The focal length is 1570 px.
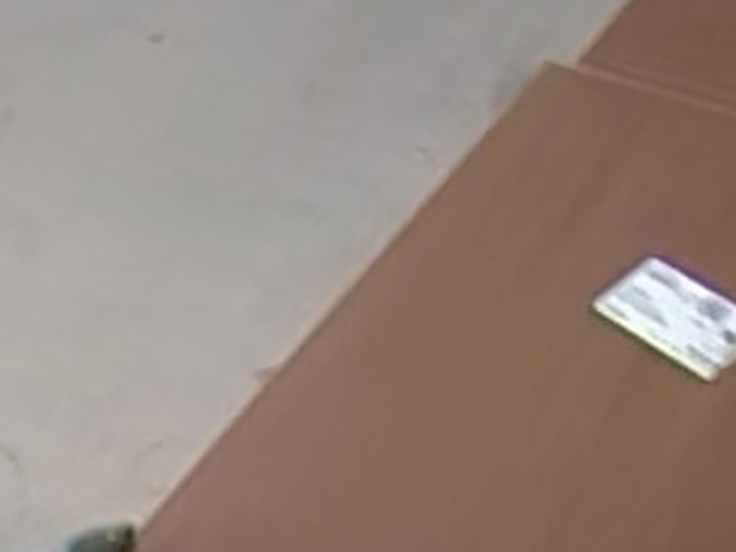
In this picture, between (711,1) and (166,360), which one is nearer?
(711,1)

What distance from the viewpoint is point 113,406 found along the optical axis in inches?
71.24

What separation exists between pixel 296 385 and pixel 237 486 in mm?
47

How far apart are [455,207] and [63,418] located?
112.8 centimetres

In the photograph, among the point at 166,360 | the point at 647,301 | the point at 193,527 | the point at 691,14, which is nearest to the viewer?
the point at 193,527

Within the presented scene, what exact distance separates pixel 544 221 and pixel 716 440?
0.423ft

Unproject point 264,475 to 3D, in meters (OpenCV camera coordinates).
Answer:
(-0.039, 0.076, 0.603)

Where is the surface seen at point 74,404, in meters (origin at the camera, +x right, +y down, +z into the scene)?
(-0.324, 0.142, 1.781)

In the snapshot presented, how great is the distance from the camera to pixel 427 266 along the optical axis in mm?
667

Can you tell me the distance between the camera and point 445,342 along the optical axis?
64.8 cm

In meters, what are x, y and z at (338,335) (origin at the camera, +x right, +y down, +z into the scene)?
(-0.012, 0.024, 0.635)

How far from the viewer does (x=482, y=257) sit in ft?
2.211

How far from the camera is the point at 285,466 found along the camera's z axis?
60.7cm

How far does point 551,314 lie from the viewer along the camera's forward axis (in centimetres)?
66.4

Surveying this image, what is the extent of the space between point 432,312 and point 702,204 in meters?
0.142

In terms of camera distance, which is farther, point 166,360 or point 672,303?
point 166,360

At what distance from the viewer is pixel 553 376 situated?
65.0 cm

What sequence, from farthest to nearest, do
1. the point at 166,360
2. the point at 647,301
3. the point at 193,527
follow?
the point at 166,360 → the point at 647,301 → the point at 193,527

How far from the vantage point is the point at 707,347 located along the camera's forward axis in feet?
2.117

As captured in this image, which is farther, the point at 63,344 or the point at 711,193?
the point at 63,344

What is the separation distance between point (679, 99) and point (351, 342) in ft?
0.819

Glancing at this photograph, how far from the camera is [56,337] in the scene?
2.001 m

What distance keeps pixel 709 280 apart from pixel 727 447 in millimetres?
83
